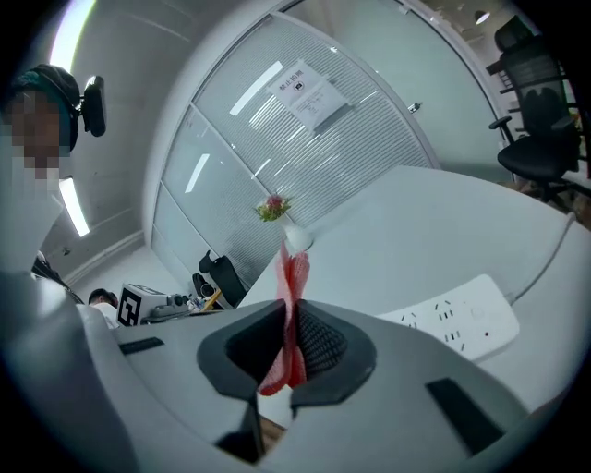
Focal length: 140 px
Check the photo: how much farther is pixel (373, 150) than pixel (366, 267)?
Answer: around 469 mm
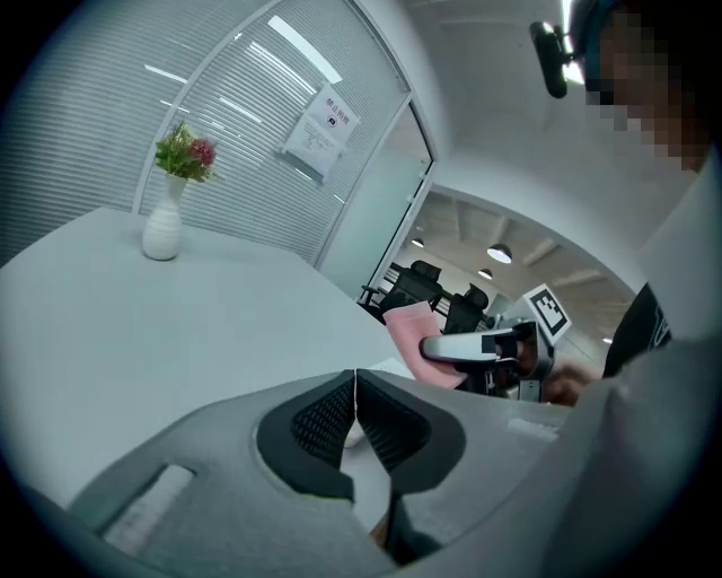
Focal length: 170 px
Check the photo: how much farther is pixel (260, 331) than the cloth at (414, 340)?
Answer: around 121 mm
